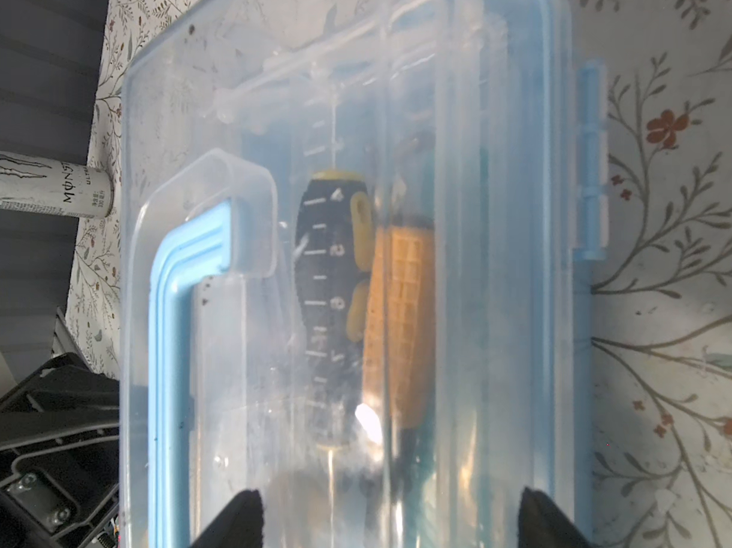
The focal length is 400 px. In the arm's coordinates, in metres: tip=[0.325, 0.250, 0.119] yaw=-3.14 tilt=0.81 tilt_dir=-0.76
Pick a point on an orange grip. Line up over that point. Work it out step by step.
Orange grip: at (399, 333)
Going straight down, the gripper lands at: (414, 496)
Gap right in the picture ≈ -0.002 m
Gap up in the picture ≈ 0.039 m
Picture right, in the arm's axes = (cos(yaw), sin(yaw)) = (cos(-3.14), sin(-3.14)) = (-1.000, -0.002)
Picture up, in the arm's axes = (-sin(yaw), cos(yaw)) = (0.002, -1.000)
Move = gap right × picture right + gap up × picture up = -0.002 × (-1.000, -0.002) + 0.039 × (0.002, -1.000) = (0.002, -0.039) m
Goal = tip + move = (0.325, 0.250) + (0.002, -0.039) = (0.327, 0.211) m
Length of the move = √(0.002² + (-0.039)²) = 0.039 m
Lined up to begin with (within 0.02 m)? 0.039 ≥ 0.02, so no
